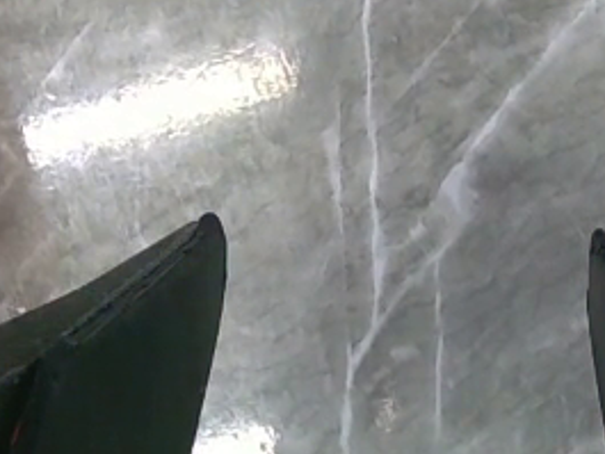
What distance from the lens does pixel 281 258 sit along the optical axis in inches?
11.61

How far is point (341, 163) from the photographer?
0.291 meters

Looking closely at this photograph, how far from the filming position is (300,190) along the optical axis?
0.293m

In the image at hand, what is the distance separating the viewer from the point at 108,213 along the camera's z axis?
29.6cm

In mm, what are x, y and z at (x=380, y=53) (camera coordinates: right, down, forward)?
(25, -56, 288)

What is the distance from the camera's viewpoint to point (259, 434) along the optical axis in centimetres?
30.0

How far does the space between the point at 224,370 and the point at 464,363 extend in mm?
78

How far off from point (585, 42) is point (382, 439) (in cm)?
14.7

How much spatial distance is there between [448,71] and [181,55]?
0.282 feet

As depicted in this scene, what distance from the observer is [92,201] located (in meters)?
0.296

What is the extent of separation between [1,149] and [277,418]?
12.2cm

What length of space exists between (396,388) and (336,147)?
0.267 ft

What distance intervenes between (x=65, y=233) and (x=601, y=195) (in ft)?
0.570

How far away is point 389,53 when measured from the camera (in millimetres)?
288

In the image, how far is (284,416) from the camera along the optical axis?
0.982ft

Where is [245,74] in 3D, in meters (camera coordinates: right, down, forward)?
(-0.018, -0.049, 0.290)

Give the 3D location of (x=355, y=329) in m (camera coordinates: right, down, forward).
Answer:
(0.018, 0.033, 0.296)

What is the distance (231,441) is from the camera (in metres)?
0.301
